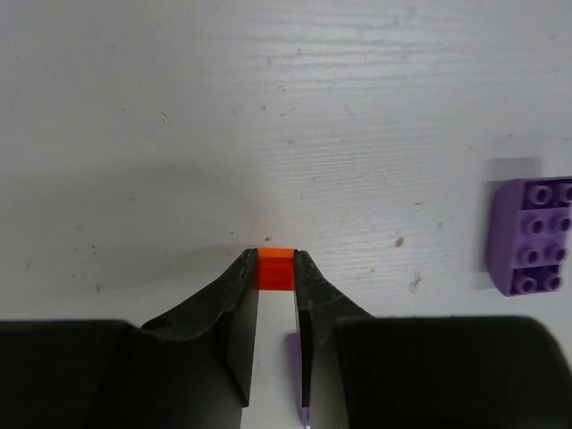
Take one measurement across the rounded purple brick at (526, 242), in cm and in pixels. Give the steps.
Actual span: about 6.0 cm
Endpoints: (524, 294), (530, 179)
Apparent span = sqrt((530 - 524)^2 + (294 - 179)^2) = 115 px
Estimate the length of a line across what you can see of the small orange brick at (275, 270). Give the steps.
Actual span: about 1.8 cm
Endpoints: (275, 248), (275, 290)
Apparent span = 290 - 248 = 42 px
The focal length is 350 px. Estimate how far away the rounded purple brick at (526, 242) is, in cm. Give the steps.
Depth = focal length * actual span / apparent span = 350 * 6.0 / 115 = 18.3 cm
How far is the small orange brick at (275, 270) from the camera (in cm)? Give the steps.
Depth = focal length * actual span / apparent span = 350 * 1.8 / 42 = 15.0 cm
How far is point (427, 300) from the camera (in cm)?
19.8
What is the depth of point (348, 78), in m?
0.161
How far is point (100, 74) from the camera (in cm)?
14.6
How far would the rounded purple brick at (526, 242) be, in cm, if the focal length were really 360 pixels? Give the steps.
Depth = focal length * actual span / apparent span = 360 * 6.0 / 115 = 18.8 cm
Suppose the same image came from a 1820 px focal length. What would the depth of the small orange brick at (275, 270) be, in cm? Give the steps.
Depth = focal length * actual span / apparent span = 1820 * 1.8 / 42 = 78.0 cm
